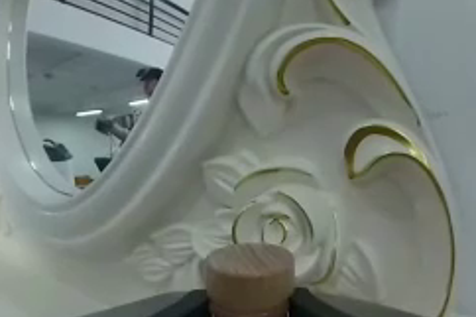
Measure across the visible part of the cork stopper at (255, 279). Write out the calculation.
Real size ≈ 3.1 cm
Endpoints: (203, 279), (294, 279)
Apparent size = 294 - 203 = 91 px
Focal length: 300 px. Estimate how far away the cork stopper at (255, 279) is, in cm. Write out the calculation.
Depth = focal length × real size / apparent size = 300 × 3.1 / 91 = 10.2 cm
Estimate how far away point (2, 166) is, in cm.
33.8
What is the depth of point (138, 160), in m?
0.191
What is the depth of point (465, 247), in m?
0.134
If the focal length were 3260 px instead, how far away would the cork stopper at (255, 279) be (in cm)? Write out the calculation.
Depth = focal length × real size / apparent size = 3260 × 3.1 / 91 = 111.1 cm
